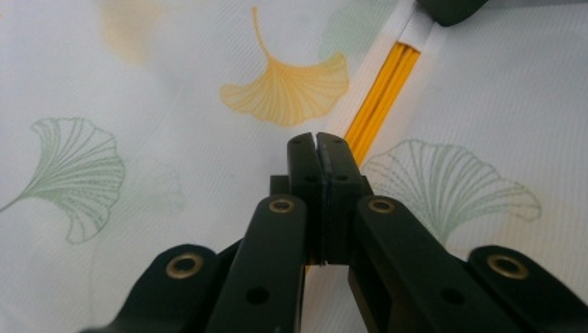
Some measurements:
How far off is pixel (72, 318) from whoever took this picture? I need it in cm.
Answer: approx. 10.1 cm
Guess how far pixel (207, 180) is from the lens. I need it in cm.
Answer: approx. 11.6 cm
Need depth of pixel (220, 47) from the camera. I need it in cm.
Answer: approx. 13.8 cm
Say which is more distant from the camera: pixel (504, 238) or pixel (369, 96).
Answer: pixel (369, 96)
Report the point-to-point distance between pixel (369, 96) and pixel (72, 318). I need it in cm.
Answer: approx. 13.4 cm
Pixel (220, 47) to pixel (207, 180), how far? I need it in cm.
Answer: approx. 6.3 cm
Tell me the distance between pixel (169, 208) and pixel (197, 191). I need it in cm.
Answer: approx. 1.2 cm
